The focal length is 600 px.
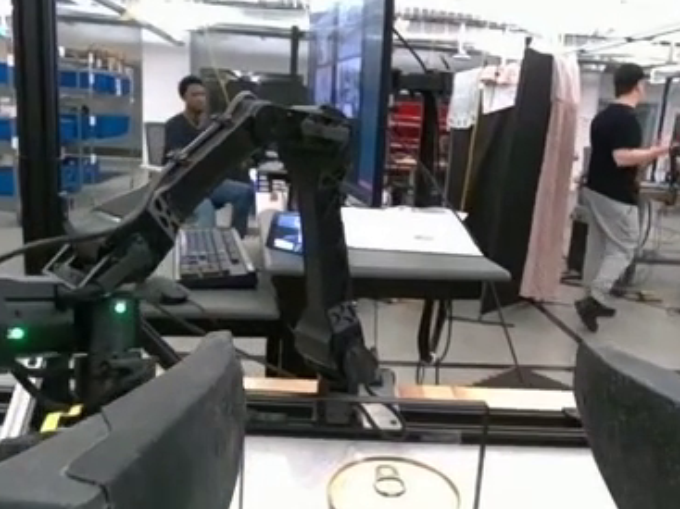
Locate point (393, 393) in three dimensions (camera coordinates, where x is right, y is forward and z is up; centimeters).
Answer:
(7.7, 84.9, -19.7)

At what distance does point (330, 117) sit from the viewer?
645 millimetres

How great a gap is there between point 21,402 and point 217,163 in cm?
38.0

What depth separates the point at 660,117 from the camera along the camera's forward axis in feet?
16.22

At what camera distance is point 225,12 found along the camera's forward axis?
478.4 centimetres

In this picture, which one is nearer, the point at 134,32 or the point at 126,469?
the point at 126,469

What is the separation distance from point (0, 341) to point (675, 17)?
5632 millimetres

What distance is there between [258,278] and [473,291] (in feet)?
1.41

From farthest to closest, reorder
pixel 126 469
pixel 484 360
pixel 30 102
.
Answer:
pixel 484 360 → pixel 30 102 → pixel 126 469

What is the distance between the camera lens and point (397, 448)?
75.8 centimetres

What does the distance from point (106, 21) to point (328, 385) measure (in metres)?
4.92

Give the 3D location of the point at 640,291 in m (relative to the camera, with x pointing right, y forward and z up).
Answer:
(2.437, 4.781, -0.301)

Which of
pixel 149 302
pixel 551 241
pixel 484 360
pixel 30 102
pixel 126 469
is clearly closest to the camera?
pixel 126 469

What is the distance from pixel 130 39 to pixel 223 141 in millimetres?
4929

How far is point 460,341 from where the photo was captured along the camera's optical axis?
348.6 centimetres

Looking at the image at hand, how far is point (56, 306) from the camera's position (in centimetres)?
49.0

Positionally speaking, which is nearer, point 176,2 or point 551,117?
point 551,117

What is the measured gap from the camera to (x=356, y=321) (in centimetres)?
74.3

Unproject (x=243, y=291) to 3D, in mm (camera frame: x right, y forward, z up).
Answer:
(-182, 1151, -71)

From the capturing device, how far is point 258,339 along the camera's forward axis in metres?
1.08

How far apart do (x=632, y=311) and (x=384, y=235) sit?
3.63 metres

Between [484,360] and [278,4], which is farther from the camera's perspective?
[278,4]

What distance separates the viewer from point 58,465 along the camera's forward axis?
0.204 feet
